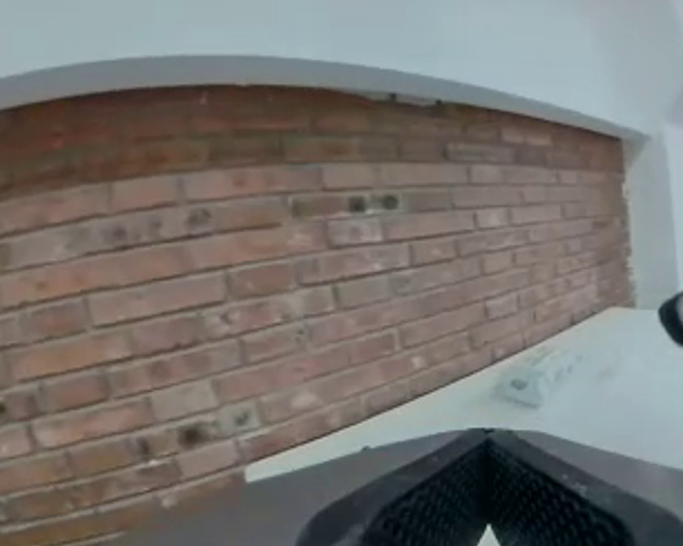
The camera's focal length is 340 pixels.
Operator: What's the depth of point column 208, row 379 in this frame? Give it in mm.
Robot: 588
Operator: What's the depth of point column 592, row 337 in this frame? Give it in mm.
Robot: 716
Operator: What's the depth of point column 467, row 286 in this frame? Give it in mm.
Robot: 740
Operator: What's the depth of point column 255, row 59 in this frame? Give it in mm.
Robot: 482
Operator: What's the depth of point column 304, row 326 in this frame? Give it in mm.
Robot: 637
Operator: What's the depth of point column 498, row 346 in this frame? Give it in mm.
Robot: 770
